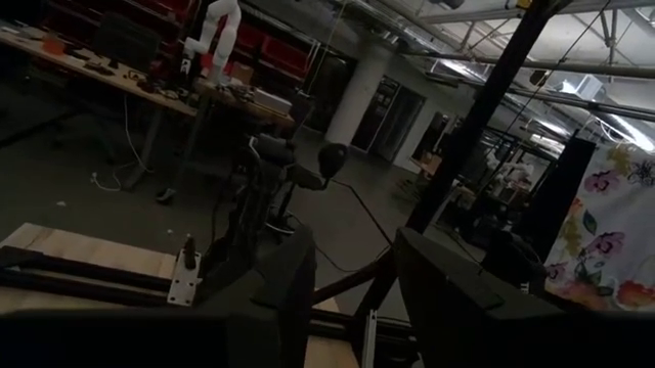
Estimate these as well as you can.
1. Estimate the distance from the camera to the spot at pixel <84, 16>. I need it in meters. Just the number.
3.07
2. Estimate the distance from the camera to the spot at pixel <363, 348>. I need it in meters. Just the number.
0.79
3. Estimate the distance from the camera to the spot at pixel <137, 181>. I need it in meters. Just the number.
2.72
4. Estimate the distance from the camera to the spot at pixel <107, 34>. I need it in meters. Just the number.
2.73
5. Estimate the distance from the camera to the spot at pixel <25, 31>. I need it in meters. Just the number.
2.39
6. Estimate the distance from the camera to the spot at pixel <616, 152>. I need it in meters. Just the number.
2.00
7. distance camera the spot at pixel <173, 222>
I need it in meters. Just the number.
2.45
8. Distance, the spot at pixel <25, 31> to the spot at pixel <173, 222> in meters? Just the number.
1.76
